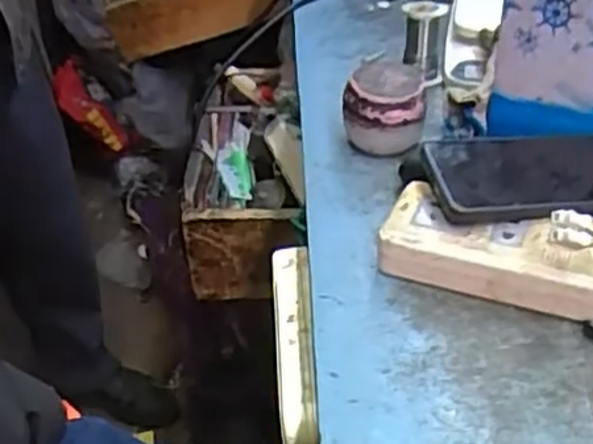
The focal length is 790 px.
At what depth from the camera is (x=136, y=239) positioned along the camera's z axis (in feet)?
6.172

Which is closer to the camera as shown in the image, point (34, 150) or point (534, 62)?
point (534, 62)

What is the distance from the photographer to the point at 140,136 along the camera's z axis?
2158 millimetres

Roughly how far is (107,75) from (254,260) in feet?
4.856

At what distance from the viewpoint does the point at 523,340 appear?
456 millimetres

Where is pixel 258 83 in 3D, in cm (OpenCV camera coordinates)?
(-4.2, -15.7, 96.2)

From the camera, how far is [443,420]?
16.14 inches

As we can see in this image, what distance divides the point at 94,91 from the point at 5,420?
1.940m

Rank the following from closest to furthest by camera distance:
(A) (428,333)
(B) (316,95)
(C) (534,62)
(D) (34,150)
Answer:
(A) (428,333) → (C) (534,62) → (B) (316,95) → (D) (34,150)

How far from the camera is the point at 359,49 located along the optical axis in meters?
0.797

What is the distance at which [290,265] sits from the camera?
0.571 metres

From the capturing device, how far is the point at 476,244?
19.00 inches

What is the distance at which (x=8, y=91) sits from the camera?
3.040 feet

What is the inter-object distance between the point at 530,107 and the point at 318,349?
0.263 metres

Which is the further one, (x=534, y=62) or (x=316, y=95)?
(x=316, y=95)

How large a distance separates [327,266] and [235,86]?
0.430 m

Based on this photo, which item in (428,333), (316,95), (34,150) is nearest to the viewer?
(428,333)

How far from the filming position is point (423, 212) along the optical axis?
1.666 feet

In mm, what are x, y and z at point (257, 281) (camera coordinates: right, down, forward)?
(-37, 59, 769)

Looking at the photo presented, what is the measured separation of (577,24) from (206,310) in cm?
107.4

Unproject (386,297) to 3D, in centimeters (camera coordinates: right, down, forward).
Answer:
(5.7, 4.8, 49.4)

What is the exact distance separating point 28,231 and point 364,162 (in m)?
0.658

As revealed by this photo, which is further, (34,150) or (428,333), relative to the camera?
(34,150)
